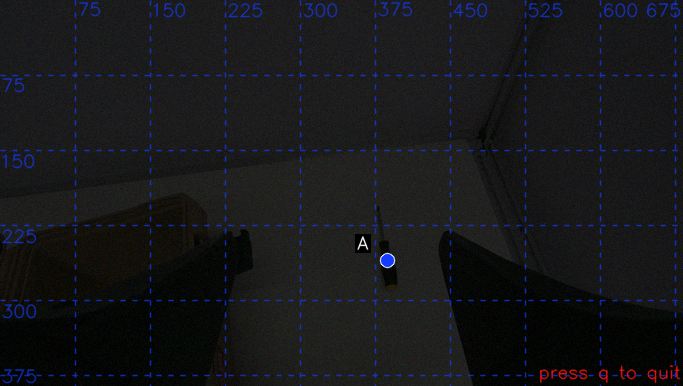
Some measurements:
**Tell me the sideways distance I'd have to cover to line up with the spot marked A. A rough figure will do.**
0.07m to the right

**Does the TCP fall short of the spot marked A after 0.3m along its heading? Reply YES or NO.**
NO

